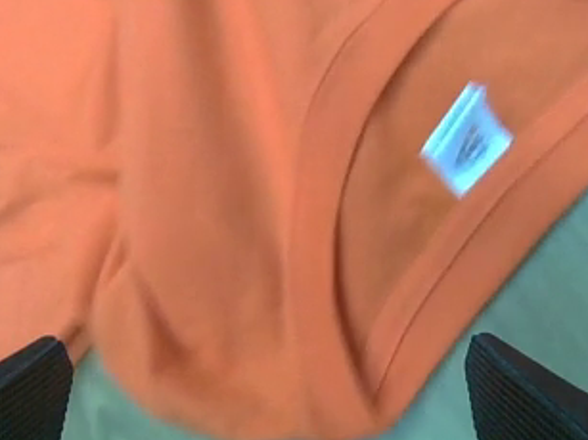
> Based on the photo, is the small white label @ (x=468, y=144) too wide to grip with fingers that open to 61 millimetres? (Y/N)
N
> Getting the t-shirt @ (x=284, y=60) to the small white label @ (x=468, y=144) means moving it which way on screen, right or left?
Right
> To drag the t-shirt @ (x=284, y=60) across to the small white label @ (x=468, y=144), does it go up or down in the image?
Down
